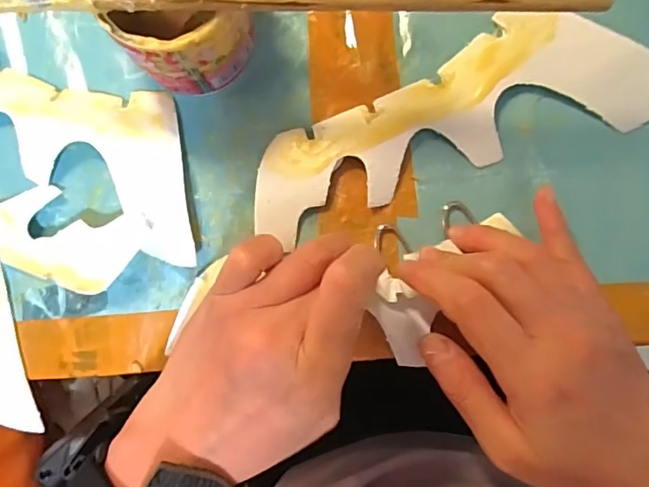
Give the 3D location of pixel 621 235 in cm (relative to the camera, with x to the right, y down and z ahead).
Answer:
(15.5, -0.5, 28.8)

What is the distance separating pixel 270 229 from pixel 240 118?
6.2 cm

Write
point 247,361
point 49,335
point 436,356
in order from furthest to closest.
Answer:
point 49,335
point 436,356
point 247,361

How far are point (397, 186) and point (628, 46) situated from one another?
0.13 m

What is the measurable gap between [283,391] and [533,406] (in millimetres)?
105

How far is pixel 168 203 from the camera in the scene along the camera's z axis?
0.866 feet

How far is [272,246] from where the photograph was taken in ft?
0.73

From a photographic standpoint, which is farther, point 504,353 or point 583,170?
point 583,170

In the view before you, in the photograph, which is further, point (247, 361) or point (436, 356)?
point (436, 356)

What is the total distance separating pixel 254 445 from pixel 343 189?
0.437 feet

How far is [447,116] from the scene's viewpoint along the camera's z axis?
0.28 metres

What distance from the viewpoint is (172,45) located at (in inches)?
8.31

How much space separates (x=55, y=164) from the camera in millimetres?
276

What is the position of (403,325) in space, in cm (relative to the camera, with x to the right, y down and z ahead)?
(4.1, 4.2, 28.1)

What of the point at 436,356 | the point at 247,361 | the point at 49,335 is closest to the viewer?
the point at 247,361

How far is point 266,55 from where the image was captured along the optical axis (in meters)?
0.28

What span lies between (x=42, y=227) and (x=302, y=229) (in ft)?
0.47

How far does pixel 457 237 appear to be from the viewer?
0.27 metres

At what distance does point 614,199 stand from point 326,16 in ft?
0.59

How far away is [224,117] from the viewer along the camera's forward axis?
0.28 m

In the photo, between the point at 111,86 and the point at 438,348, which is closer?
the point at 438,348

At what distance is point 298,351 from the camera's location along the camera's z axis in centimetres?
20.8

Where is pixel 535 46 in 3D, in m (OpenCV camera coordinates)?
(0.108, -0.102, 0.274)
